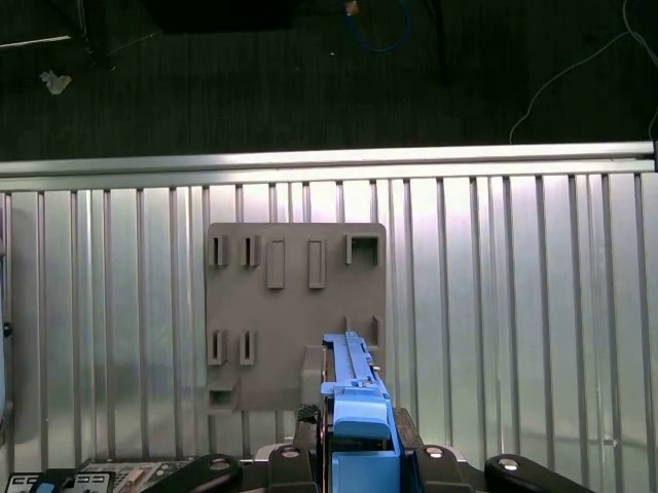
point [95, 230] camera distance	0.48 m
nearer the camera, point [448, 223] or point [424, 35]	Point [448, 223]
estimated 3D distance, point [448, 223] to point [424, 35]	1.08 m
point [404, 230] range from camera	0.48 m
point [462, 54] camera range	1.32 m
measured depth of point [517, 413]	0.48 m
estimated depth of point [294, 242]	0.47 m
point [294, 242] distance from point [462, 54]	1.16 m
